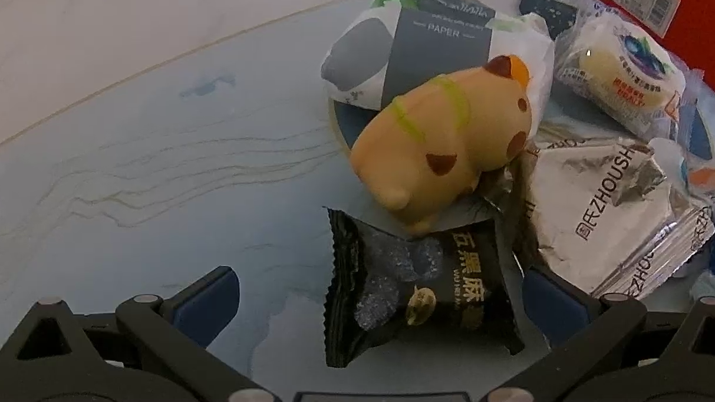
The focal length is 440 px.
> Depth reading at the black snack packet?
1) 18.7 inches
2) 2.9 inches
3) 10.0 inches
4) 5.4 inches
4) 5.4 inches
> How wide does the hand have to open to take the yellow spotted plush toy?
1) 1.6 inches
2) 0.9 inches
1) 1.6 inches
